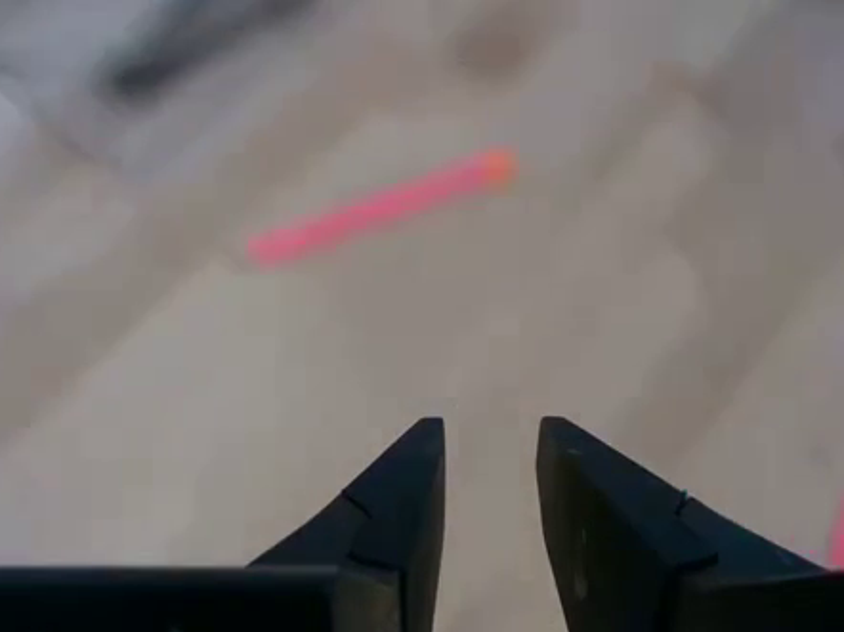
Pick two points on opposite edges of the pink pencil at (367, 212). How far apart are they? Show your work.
Real span ≈ 17.5 cm
Edges: (251, 256), (514, 159)
Span in pixels = √((514 - 251)² + (256 - 159)²) = 280 px
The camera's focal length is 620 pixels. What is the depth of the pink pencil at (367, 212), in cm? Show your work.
Distance = focal length · real span / span in pixels = 620 · 17.5 / 280 = 38.8 cm
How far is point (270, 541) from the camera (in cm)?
32.6
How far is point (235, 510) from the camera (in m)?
0.327
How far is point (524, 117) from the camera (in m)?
0.403
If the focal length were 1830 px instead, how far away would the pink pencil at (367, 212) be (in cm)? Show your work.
Distance = focal length · real span / span in pixels = 1830 · 17.5 / 280 = 114.4 cm
